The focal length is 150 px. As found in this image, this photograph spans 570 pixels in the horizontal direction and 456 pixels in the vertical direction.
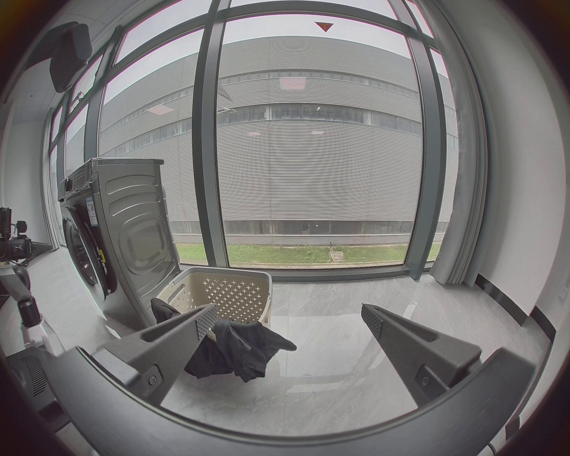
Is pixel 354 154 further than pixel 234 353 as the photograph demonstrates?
Yes

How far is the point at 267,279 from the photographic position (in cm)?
54.4

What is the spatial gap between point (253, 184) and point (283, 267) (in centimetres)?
59.9

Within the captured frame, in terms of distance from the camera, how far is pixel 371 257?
105.2 centimetres

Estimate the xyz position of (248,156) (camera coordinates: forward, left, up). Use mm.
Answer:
(847, 218, 423)

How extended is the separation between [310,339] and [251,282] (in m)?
0.390

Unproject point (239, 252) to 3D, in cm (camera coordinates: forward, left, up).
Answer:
(107.0, 33.3, -17.4)

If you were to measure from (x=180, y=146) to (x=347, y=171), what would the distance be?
1080 millimetres

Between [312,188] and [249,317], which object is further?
[312,188]

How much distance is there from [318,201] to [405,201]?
2.111ft

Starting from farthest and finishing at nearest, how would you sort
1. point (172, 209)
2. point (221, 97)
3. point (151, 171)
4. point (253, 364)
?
point (172, 209) > point (221, 97) > point (151, 171) > point (253, 364)

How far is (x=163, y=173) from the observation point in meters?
0.879

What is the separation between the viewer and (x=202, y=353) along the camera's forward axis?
327 mm

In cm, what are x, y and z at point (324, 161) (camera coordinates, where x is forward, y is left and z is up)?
(84.9, -22.9, 39.2)

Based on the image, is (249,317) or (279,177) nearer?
(249,317)

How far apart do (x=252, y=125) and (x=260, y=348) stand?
1.021 metres

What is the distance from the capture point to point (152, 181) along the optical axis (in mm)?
575

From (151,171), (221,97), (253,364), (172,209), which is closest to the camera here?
(253,364)

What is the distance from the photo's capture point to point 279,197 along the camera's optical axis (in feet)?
3.044

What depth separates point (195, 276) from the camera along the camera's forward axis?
57.8 cm

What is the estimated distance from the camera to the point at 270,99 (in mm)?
722

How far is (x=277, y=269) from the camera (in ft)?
3.589

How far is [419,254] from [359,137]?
2.974ft
